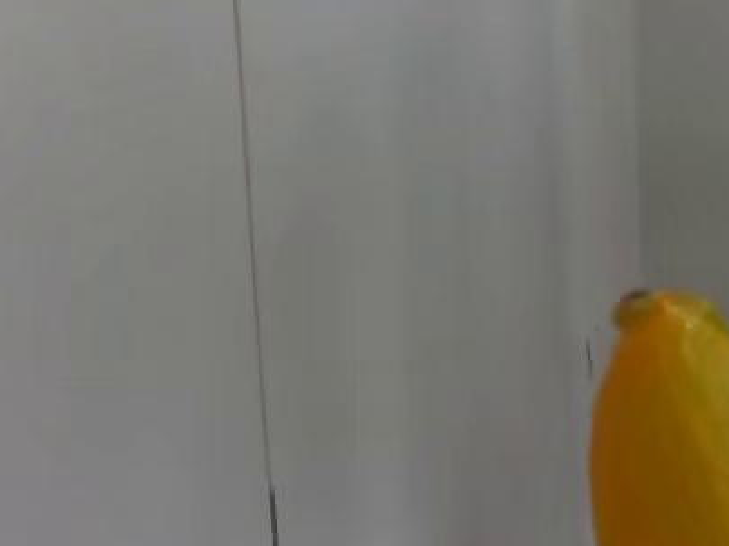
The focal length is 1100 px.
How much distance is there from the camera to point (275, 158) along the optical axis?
0.61 metres

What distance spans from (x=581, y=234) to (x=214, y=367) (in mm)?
790

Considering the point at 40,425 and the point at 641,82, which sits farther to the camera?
the point at 641,82

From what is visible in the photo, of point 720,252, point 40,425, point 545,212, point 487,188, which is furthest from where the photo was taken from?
point 720,252

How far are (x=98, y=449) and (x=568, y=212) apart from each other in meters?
0.83

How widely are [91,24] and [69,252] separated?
0.10 meters

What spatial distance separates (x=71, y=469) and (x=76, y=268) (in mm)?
84

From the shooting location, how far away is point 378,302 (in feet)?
2.42

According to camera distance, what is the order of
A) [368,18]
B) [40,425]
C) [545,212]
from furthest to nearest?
1. [545,212]
2. [368,18]
3. [40,425]

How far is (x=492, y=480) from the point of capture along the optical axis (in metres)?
0.96

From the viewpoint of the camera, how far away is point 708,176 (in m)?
1.58

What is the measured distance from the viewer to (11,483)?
1.358 feet

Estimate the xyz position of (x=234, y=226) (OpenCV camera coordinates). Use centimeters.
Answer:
(-6.8, -2.4, 57.1)

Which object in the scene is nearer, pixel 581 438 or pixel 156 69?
pixel 156 69

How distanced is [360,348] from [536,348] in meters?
0.41

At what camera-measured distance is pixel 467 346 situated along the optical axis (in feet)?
2.97

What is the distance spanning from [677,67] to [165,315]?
4.041ft

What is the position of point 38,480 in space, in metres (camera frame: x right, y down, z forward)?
(-0.129, 0.082, 0.428)

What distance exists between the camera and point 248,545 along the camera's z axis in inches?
22.79

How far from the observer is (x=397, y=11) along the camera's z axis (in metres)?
0.77

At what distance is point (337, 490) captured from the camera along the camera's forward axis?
0.68 metres

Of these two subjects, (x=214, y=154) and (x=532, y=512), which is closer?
(x=214, y=154)

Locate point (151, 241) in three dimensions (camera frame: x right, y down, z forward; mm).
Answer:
(-98, -15, 503)
